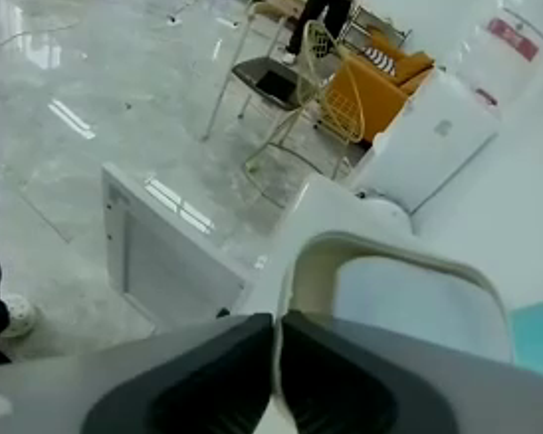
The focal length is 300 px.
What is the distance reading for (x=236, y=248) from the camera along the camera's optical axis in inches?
46.49

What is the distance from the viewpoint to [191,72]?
180.1 centimetres

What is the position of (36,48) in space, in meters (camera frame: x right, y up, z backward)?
(-1.407, 0.936, -1.330)

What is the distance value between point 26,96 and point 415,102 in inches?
69.36

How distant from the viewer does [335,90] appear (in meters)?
1.72

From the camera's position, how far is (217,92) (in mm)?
1782

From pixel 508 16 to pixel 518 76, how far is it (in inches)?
8.35

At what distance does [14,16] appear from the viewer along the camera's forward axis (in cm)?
139.6

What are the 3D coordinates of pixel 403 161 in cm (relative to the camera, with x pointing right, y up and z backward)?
(53.3, 21.4, -113.3)

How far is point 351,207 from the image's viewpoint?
308 millimetres

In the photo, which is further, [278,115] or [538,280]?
[278,115]

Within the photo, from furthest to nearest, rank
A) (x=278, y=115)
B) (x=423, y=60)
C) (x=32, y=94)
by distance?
(x=423, y=60)
(x=278, y=115)
(x=32, y=94)

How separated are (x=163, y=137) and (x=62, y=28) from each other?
124.5 cm

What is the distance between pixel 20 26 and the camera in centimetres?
136.7

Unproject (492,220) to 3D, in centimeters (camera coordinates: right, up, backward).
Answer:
(63.1, -3.0, -75.0)

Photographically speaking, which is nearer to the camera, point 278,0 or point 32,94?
point 32,94

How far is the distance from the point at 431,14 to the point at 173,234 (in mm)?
3939

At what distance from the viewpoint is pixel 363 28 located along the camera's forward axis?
3072mm

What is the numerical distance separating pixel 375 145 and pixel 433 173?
288mm

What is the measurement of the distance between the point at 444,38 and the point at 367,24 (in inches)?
39.70

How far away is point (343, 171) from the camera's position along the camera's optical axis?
5.983 feet

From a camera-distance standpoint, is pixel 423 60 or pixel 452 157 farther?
pixel 423 60

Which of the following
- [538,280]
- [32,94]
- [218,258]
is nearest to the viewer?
[218,258]
